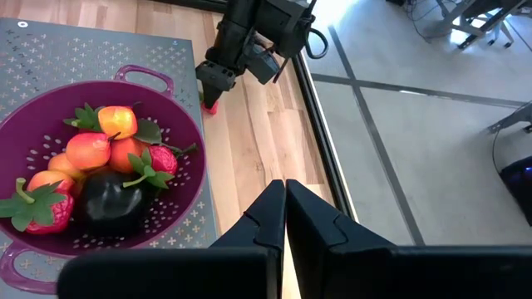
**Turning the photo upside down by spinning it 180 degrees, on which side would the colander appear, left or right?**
Right.

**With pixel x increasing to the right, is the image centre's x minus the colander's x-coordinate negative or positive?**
Positive.

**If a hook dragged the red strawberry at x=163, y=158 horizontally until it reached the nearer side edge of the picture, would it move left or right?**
Left.

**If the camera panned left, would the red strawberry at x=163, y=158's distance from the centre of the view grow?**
No.

